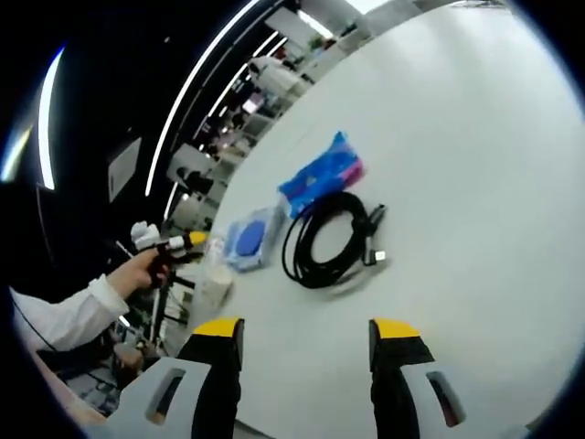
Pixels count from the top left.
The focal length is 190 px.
- foreground pick, the white cup seen at x=215, y=285 vs the surface at x=449, y=173: surface at x=449, y=173
- the surface at x=290, y=342 z-depth (centimetres): 18.4
- foreground pick, the surface at x=203, y=356 vs the surface at x=186, y=157: surface at x=203, y=356
- the surface at x=165, y=151 range from camera (centimetres): 409.4
- sensor-to-surface at x=188, y=91 distance (centimetres): 331.5
- viewer distance to the surface at x=220, y=241 (centimetres): 49.0
